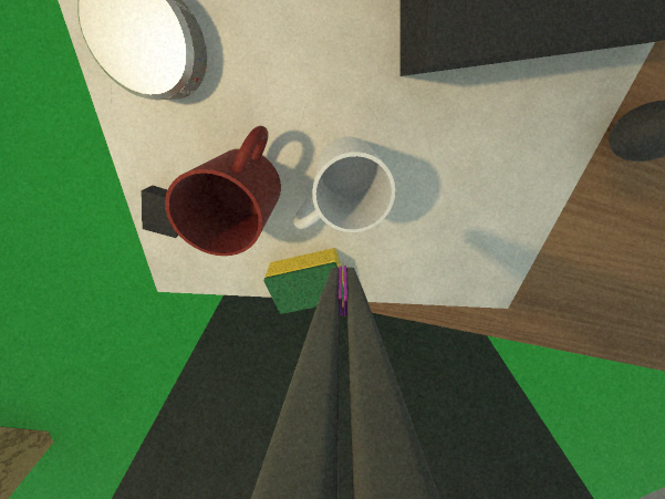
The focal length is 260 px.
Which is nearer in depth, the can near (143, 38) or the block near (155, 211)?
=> The can.
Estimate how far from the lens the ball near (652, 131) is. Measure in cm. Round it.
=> Approx. 23 centimeters.
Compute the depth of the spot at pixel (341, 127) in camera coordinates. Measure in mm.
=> Approx. 267 millimeters.
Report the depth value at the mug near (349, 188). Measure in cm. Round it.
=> Approx. 30 centimeters.
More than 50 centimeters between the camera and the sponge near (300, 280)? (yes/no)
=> No.
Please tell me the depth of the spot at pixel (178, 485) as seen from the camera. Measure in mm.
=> Approx. 423 millimeters.
